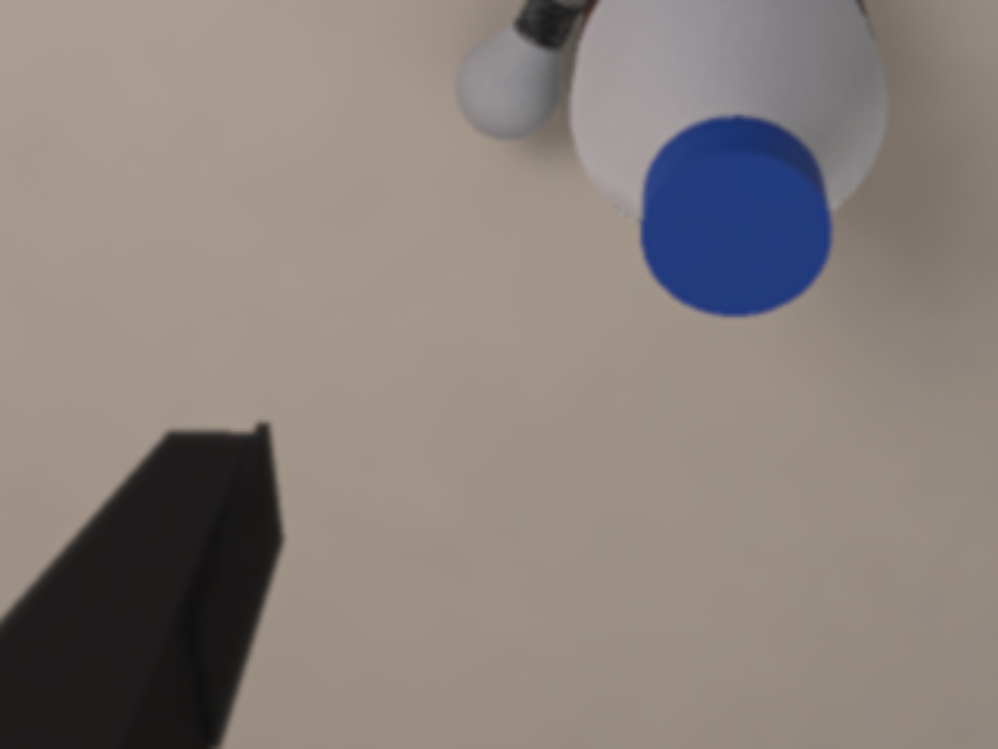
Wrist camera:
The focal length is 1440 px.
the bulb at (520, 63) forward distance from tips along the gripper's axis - 0.231 m.
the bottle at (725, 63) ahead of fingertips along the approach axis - 0.128 m.
